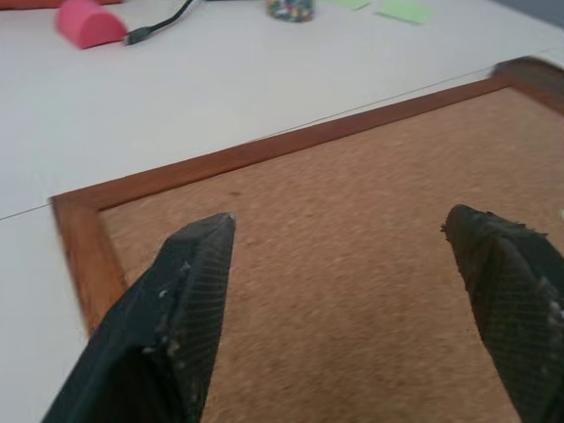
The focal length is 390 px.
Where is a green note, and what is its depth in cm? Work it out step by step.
Location: (397, 8)
Opposite edges: (382, 4), (430, 16)
Size in the image = sqrt((430 - 382)^2 + (16 - 4)^2) = 49 px
Actual size: about 6.6 cm
Depth = focal length * actual size / size in the image = 390 * 6.6 / 49 = 52.5 cm
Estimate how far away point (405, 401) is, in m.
0.139
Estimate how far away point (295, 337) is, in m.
0.152
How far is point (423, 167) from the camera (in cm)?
24.1
